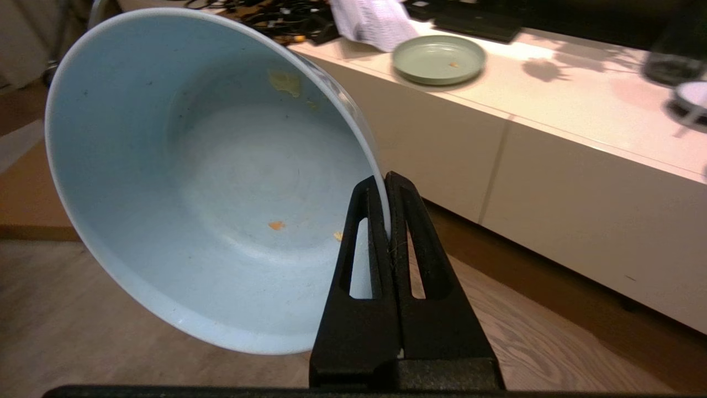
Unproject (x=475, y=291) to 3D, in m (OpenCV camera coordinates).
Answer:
(0.291, 0.214, 0.846)

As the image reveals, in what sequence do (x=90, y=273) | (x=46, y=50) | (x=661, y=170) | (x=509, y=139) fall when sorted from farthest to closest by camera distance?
1. (x=46, y=50)
2. (x=90, y=273)
3. (x=509, y=139)
4. (x=661, y=170)

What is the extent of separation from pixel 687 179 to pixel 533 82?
0.30 meters

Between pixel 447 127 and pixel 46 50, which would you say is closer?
pixel 447 127

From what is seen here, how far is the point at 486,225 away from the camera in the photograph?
819 mm

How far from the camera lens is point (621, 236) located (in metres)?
0.61

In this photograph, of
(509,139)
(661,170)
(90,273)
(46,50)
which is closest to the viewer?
(661,170)

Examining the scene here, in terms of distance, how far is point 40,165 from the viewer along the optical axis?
47.56 inches

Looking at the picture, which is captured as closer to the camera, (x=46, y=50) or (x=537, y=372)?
(x=537, y=372)

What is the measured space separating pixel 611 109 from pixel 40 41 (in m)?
2.39

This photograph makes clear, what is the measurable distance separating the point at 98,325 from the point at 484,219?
3.162 feet

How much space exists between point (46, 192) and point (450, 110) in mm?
1239

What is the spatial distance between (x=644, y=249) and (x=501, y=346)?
0.33m

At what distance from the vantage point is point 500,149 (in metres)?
0.67

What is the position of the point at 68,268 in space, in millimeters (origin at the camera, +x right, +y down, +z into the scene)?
(-805, 186, 991)

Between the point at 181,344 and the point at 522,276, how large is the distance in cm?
82.0

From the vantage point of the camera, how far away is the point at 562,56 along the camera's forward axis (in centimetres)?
74.4

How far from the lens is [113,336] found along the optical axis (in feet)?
2.75

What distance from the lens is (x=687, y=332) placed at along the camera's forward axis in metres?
0.74

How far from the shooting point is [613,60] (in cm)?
71.7

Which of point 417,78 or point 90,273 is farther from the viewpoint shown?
point 90,273

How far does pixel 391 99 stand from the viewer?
30.19 inches

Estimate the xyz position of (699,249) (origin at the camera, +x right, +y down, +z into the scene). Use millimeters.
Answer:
(534, 73, 540)
